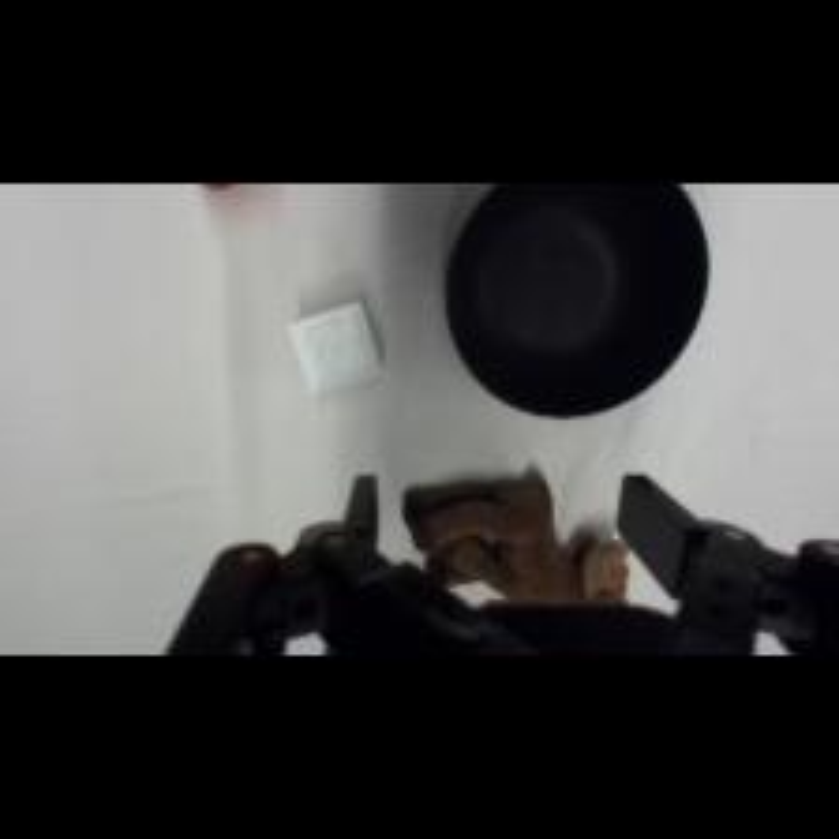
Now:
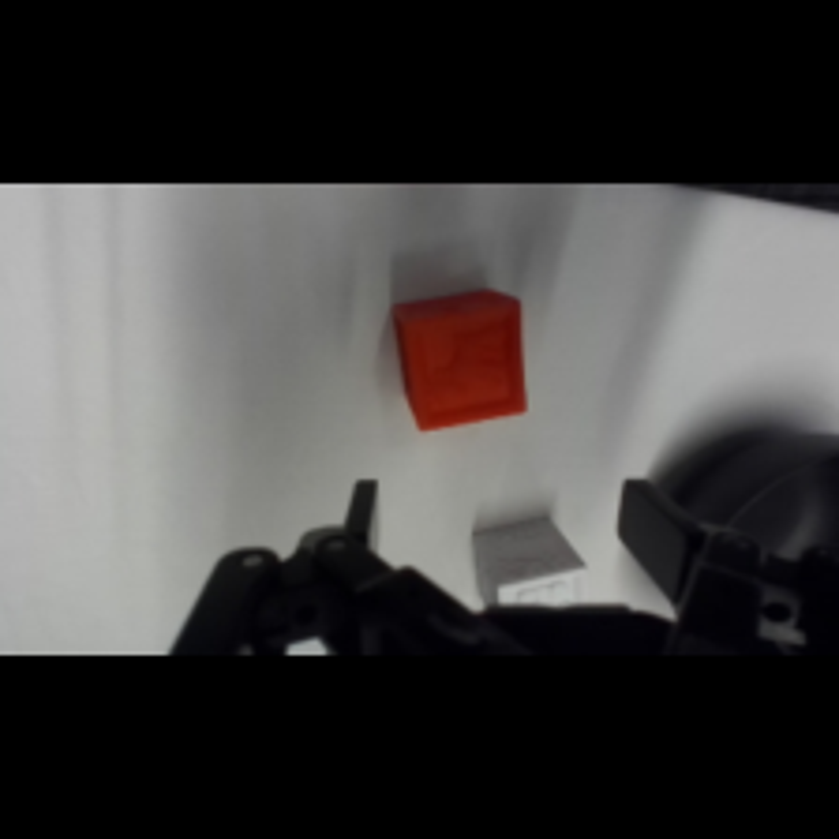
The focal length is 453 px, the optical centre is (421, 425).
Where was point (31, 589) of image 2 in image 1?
out of view
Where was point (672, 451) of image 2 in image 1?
[461, 226]
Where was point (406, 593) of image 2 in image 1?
on the gripper
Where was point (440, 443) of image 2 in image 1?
[254, 232]
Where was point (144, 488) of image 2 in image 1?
[41, 286]
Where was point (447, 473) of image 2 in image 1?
[267, 260]
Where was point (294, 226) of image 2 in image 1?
out of view
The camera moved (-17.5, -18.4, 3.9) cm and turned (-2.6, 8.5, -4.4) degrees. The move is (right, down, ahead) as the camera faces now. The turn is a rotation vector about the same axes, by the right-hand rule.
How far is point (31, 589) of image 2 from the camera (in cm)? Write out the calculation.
In image 1: out of view, so can't triangulate
Depth ≈ 27.5 cm
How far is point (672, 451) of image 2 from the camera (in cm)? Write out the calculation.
In image 1: (461, 226)
Lens distortion: small
Corrected for the turn = (461, 226) rotated by (2.6, -8.5, 4.4) degrees = (410, 203)
Shift in x = 410 - 672 = -262 px
Pixels from centre = 410 - 421 = -11 px
Depth = (focal length * move right - pixels from centre * move ahead) / shift = (453 * (-17.5) - (-11) * 3.9) / (-262) = (-7927.5 - (-42.9)) / (-262) = -7884.6 / (-262) = 30.1 cm
